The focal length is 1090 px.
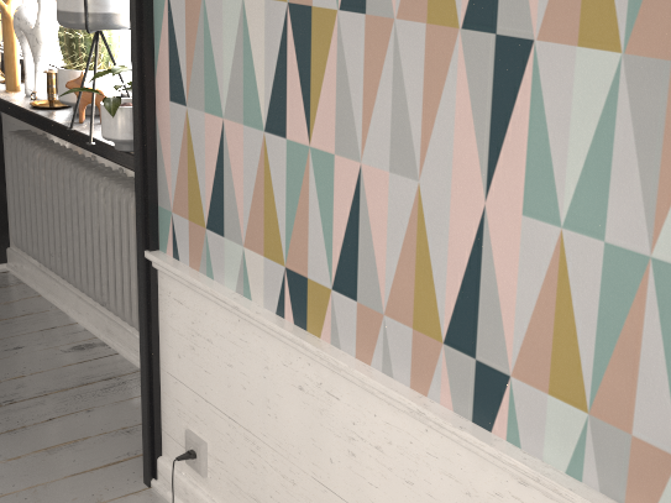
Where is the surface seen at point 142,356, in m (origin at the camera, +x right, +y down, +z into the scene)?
(-0.45, 0.24, 2.58)

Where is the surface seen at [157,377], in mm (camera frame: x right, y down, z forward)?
(-416, 295, 2587)

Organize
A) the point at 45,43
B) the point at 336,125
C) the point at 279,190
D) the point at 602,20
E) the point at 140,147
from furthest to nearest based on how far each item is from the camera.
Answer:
the point at 45,43, the point at 140,147, the point at 279,190, the point at 336,125, the point at 602,20

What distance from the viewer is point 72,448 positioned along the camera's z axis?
285 cm

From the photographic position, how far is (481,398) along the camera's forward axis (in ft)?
5.48

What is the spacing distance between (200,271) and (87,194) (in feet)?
3.34

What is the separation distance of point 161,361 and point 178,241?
33 centimetres

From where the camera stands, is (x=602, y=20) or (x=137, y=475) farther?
(x=137, y=475)

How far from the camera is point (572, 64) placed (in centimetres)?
141

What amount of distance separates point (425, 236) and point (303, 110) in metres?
0.37

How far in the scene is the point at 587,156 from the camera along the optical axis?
4.65 ft

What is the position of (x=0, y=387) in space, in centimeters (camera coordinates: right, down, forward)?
(-96, 39, 319)

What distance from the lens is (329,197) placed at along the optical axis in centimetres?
191

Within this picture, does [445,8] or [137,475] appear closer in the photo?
[445,8]

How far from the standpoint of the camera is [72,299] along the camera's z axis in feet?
12.2

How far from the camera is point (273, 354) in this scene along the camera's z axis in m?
2.15

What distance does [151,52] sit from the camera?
7.74 ft

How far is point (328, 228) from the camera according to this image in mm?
1934

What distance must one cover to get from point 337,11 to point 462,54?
31cm

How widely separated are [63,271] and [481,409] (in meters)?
2.12

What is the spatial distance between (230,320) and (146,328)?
1.18 feet

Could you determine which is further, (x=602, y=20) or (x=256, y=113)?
(x=256, y=113)

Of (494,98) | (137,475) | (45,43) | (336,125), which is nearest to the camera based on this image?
(494,98)
